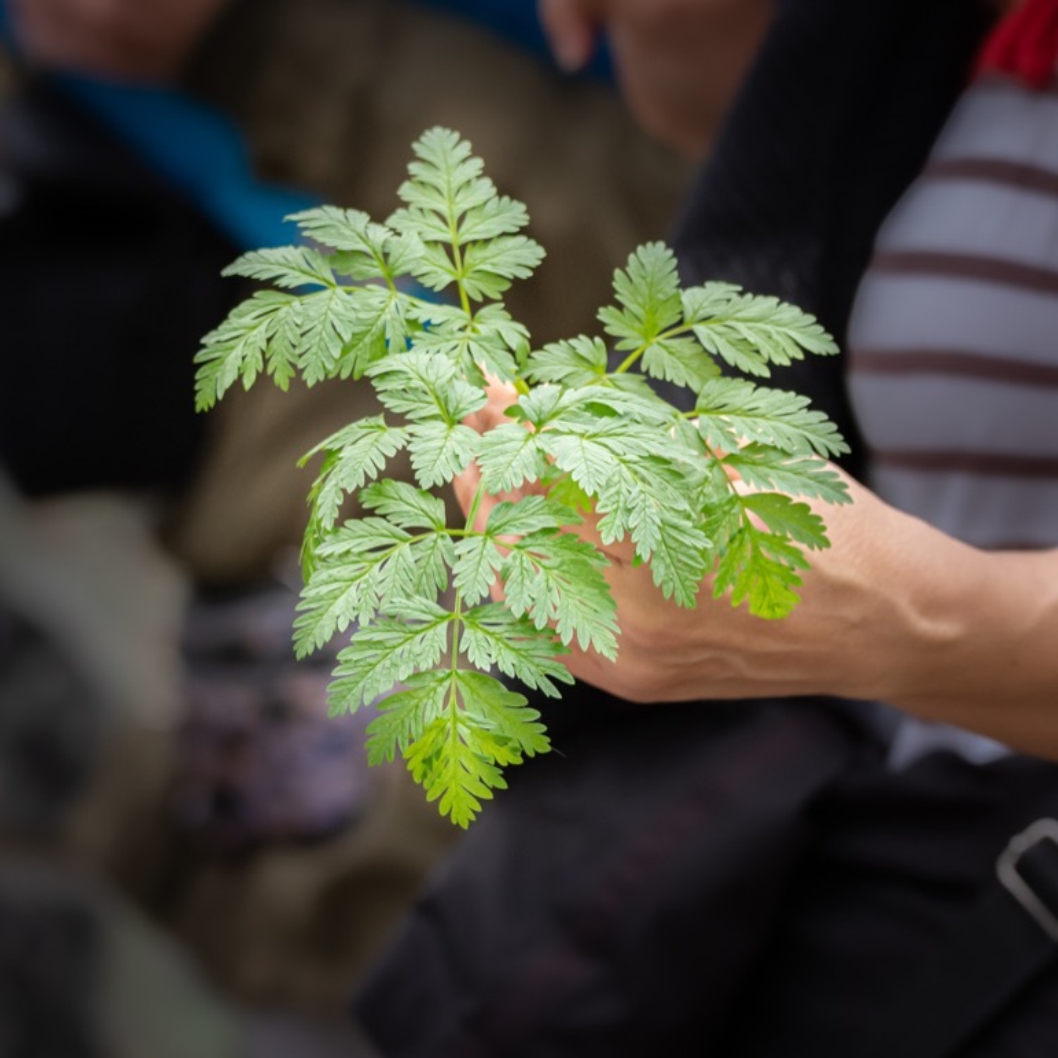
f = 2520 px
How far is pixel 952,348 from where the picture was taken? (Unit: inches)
Approximately 34.0 inches.
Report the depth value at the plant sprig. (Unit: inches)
Approximately 28.9 inches.
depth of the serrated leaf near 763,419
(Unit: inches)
Approximately 30.1 inches.
